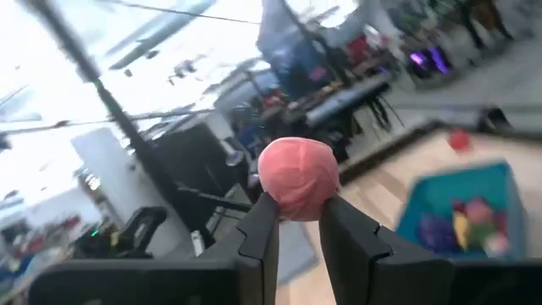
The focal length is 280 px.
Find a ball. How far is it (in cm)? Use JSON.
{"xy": [298, 179], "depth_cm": 9.9}
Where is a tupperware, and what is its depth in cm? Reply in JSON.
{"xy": [461, 207], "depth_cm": 38.9}
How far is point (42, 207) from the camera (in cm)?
346.4
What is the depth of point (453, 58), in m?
4.078
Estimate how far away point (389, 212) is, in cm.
53.4
